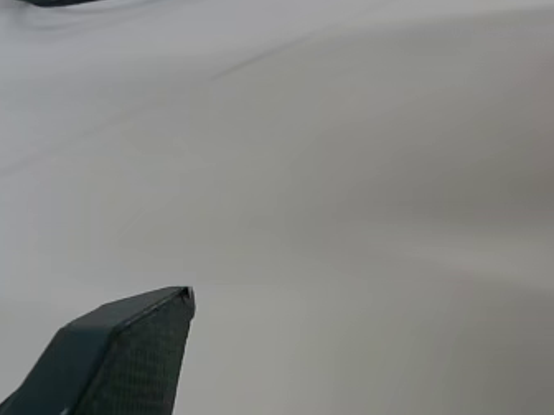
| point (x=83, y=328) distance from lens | 7.6 centimeters |
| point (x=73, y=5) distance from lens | 41.5 centimeters |
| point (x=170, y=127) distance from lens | 28.8 centimeters |
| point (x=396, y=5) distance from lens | 33.8 centimeters |
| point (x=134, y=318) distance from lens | 8.0 centimeters |
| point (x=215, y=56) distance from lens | 33.2 centimeters |
